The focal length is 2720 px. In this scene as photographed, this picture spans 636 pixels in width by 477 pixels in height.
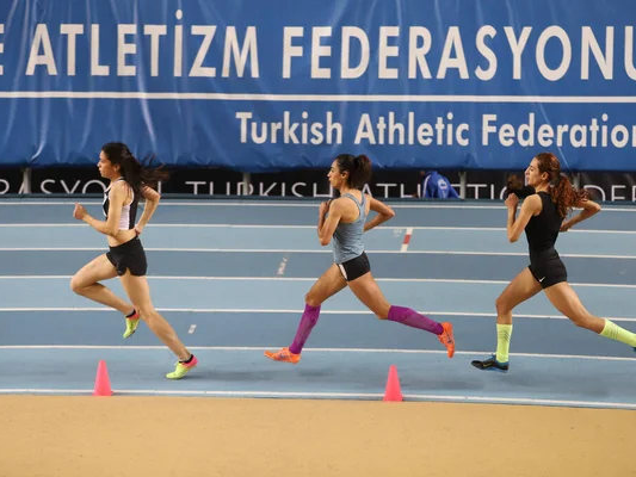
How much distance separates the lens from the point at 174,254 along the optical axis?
2913 cm

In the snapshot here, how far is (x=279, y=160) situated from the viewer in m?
34.1

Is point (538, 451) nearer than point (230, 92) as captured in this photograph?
Yes

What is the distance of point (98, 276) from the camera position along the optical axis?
19.6 m

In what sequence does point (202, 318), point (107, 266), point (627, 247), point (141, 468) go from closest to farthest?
point (141, 468), point (107, 266), point (202, 318), point (627, 247)

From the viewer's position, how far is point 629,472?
49.2 ft

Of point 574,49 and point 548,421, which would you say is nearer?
point 548,421

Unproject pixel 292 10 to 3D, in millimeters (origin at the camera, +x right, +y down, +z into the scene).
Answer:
(-315, -2872, 34189)

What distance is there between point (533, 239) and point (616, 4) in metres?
14.7

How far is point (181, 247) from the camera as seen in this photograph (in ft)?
97.7

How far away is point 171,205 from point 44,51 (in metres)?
2.54

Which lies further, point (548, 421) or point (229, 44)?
point (229, 44)

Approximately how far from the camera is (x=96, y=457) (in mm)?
15441

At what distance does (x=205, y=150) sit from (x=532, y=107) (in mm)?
4145

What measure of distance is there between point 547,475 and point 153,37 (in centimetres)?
2011

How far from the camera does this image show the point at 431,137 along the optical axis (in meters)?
33.9

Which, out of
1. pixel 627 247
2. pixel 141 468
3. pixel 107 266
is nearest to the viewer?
pixel 141 468

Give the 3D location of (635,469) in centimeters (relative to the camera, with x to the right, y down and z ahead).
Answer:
(177, 129, 1517)

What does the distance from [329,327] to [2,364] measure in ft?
12.3

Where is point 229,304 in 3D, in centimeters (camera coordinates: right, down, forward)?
(-81, 61, 2496)

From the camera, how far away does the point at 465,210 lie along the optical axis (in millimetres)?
34401

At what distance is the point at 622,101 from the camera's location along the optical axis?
33458 mm

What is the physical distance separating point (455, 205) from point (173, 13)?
4.38 metres
